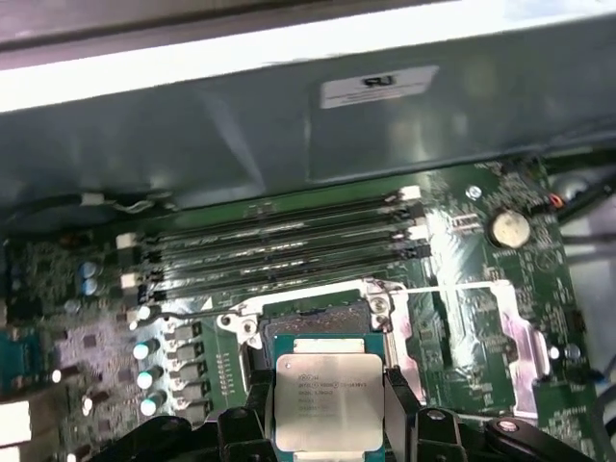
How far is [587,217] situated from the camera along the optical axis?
0.750ft

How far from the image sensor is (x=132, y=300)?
18.9 cm

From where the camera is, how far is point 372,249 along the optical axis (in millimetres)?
207

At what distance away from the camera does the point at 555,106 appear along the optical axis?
0.145 m

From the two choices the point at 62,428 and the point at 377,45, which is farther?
the point at 62,428

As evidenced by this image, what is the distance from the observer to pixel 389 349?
19.7 centimetres

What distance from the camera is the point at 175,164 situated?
0.459 feet

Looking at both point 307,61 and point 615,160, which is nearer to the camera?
point 307,61

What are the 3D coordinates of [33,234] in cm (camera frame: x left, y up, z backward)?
(14.0, 0.0, -19.3)

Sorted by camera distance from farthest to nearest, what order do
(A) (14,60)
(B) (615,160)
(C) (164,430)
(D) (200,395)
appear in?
(B) (615,160) → (D) (200,395) → (C) (164,430) → (A) (14,60)

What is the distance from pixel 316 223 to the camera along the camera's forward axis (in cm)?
20.9

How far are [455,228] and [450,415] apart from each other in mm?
124

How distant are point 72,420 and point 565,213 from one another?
0.298m

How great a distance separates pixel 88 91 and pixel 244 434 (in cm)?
8.6

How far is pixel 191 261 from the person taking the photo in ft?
0.682

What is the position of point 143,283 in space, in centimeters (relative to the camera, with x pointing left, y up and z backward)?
(8.3, -2.5, -19.4)

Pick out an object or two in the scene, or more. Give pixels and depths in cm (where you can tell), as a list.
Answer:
- green circuit board [462,231]: 21.1 cm
- cpu cover [523,348]
- long black memory sticks [278,240]: 20.8 cm

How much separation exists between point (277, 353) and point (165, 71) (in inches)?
4.65
